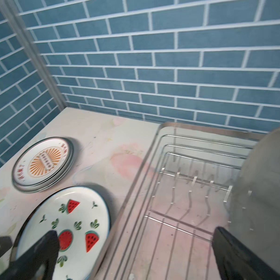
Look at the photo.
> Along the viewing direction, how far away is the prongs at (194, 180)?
40 cm.
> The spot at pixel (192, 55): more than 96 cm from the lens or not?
No.
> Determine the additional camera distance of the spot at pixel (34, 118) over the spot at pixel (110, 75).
12 cm.
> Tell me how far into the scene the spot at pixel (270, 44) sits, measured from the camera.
34 cm.
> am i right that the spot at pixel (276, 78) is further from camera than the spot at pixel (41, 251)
Yes.
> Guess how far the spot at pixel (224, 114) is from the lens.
47 cm.
